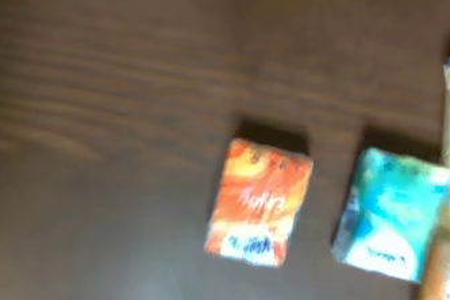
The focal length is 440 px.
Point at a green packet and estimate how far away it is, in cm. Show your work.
Pixel: (400, 185)
Edge pixels: (373, 270), (409, 157)
Size in pixels = √((409 - 373)² + (270 - 157)²) = 119 px
Physical size ≈ 7.3 cm
Depth = focal length × physical size / size in pixels = 440 × 7.3 / 119 = 27.0 cm
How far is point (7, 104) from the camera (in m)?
0.30
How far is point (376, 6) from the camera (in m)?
0.28
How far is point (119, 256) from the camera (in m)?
0.31
